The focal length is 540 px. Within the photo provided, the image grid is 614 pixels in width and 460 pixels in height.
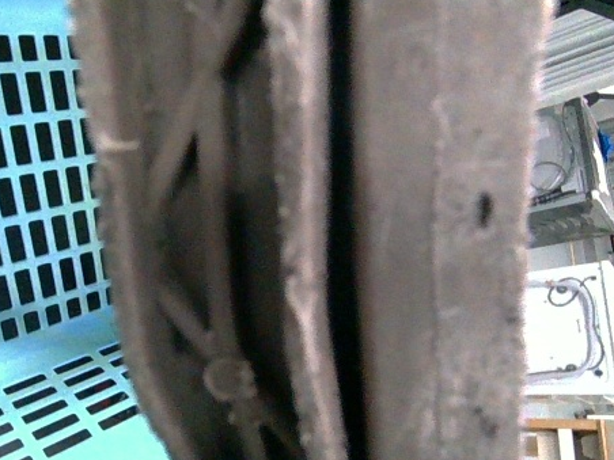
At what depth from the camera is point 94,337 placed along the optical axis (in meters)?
0.331

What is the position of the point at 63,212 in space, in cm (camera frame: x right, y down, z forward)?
(-14.3, -1.1, 30.7)

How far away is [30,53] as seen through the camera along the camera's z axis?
0.894 ft

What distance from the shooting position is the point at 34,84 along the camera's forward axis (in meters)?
0.277

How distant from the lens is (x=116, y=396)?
275mm

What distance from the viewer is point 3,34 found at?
259 mm

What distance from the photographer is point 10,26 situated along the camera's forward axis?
26.0cm

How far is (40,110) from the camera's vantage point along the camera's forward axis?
0.284 meters

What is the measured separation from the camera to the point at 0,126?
268 mm

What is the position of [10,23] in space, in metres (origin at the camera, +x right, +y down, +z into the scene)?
(-0.146, -0.101, 0.260)

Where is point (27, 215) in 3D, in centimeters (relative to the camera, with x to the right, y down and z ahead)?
(-15.5, -0.9, 28.9)

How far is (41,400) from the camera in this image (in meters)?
0.274
